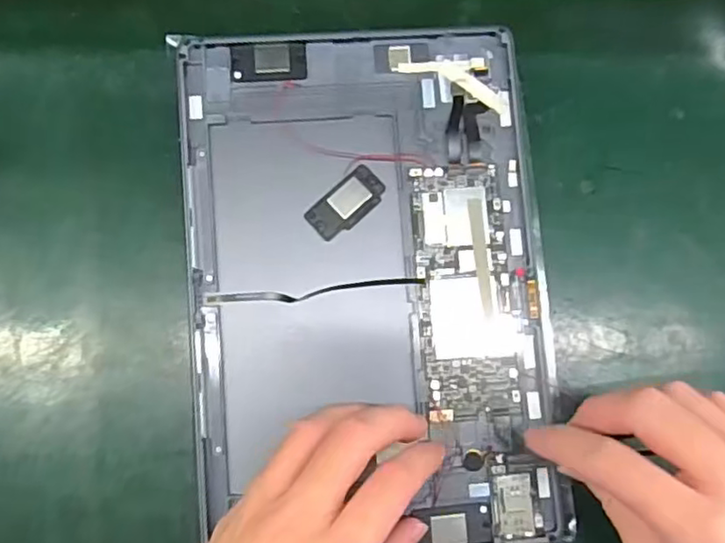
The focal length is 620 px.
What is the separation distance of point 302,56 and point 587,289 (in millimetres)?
192

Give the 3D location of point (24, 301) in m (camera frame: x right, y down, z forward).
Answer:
(-0.171, 0.015, 0.321)

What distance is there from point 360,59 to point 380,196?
72 millimetres

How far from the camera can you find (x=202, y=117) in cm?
31.2

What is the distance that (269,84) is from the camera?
31.6 cm

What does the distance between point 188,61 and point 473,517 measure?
259mm

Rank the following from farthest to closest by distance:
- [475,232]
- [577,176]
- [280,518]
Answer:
[577,176], [475,232], [280,518]

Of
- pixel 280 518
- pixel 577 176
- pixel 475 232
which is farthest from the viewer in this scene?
pixel 577 176

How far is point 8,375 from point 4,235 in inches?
2.80

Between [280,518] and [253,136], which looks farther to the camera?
[253,136]

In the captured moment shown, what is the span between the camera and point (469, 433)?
0.968ft

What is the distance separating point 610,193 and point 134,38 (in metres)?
0.27

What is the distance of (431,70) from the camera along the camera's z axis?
322 millimetres

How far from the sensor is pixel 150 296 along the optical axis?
320mm

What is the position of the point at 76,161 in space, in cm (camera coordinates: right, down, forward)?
(-14.7, -5.6, 32.8)

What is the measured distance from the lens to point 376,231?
30.9cm

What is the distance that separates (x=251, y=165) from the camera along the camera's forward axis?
31.0 cm

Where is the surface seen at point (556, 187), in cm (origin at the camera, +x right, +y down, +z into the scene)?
(10.5, -4.5, 33.8)

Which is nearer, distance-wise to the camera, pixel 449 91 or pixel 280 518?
pixel 280 518

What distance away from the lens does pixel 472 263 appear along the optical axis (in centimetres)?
30.5

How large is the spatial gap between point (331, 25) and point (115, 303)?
0.18 metres

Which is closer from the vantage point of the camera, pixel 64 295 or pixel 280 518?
pixel 280 518

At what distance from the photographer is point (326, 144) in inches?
12.34
